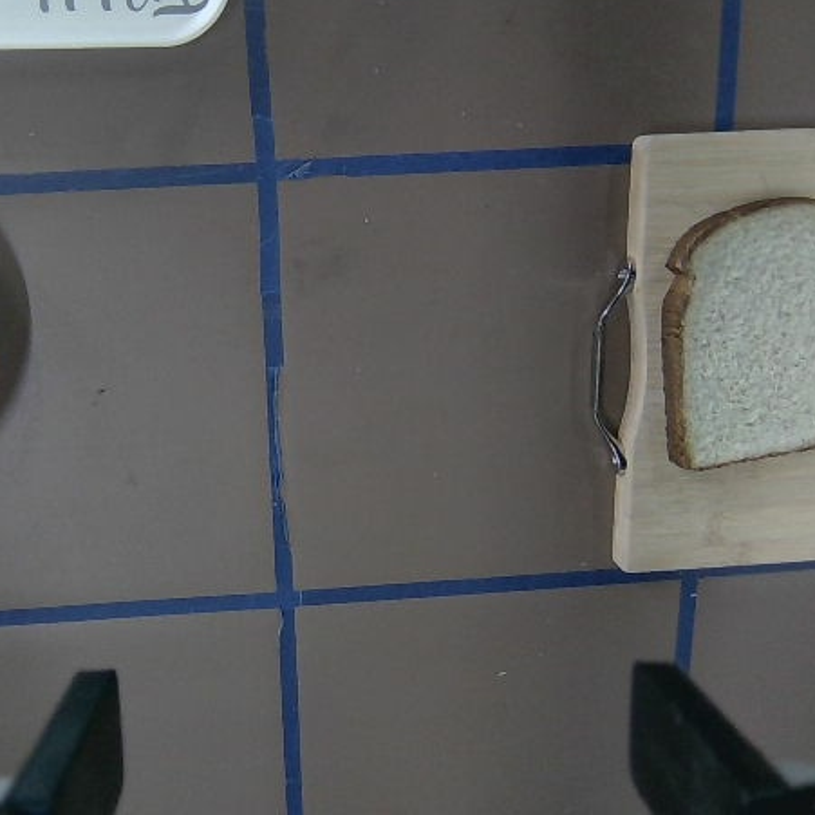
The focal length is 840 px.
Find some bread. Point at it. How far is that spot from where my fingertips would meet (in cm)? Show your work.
Where the fingertips would meet: pixel (369, 684), depth ≈ 16.0 cm
Bread: pixel (767, 300), depth ≈ 43.3 cm
Ahead = object depth - fingertip depth = 43.3 - 16.0 = 27.3 cm
Right of the fingertips ≈ 22.5 cm
Down from the fingertips ≈ -9.9 cm
Total distance = √(ahead² + right² + down²) = √(27.3² + 22.5² + (-9.9)²) = 36.7 cm
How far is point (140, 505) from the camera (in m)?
0.462
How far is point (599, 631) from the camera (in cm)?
49.6
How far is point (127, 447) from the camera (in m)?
0.454
